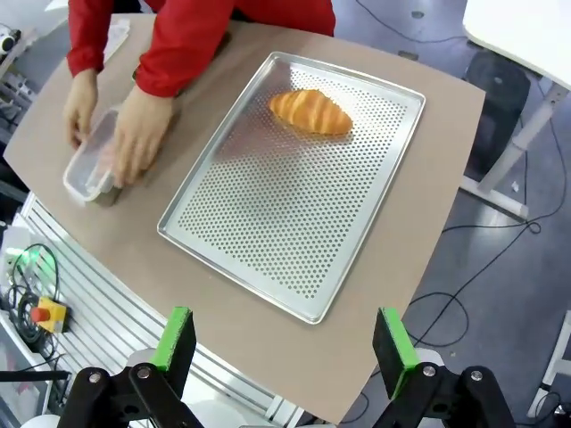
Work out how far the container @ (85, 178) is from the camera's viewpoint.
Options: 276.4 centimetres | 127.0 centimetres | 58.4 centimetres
58.4 centimetres
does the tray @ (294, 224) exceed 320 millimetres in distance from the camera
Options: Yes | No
Yes
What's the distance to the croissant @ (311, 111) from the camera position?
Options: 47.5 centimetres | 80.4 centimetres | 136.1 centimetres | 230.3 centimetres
47.5 centimetres
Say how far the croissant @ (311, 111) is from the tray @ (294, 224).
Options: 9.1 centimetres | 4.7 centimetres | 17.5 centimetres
17.5 centimetres
